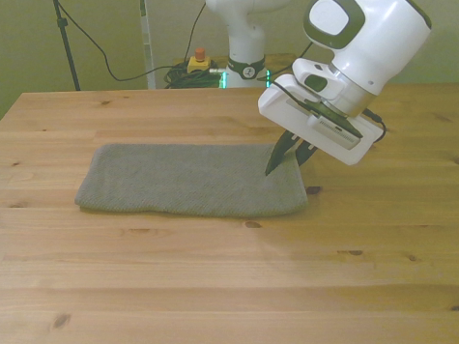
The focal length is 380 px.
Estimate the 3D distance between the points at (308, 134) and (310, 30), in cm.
16.6
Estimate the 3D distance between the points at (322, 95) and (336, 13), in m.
0.123
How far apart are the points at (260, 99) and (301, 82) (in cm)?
7.3
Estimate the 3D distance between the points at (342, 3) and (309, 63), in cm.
9.8
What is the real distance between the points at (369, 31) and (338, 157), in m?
0.210
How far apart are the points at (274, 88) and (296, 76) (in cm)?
3.7
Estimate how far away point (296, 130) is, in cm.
62.0
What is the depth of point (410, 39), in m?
0.516
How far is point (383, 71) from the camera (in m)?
0.540
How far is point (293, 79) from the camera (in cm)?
57.8
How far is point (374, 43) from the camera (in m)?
0.531
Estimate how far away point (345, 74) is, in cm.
55.8
